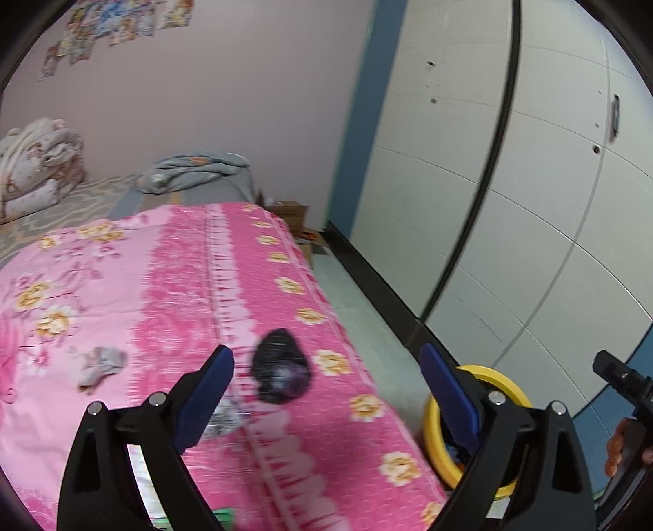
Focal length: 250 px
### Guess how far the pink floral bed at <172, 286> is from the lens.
Approximately 368 mm.

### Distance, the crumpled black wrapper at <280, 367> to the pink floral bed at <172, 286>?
Approximately 257 mm.

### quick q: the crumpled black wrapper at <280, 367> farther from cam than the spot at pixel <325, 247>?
No.

